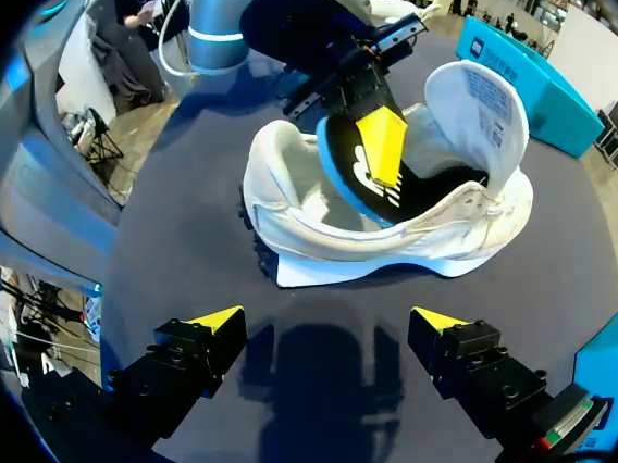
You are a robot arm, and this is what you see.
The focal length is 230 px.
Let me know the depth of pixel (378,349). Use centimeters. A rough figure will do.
16 cm
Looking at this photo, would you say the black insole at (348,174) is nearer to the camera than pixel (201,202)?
yes
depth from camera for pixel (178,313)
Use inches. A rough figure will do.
7 in
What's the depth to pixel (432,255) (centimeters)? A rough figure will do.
14 cm
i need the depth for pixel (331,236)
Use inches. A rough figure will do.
5 in
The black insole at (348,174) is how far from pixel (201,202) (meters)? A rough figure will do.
0.19 m
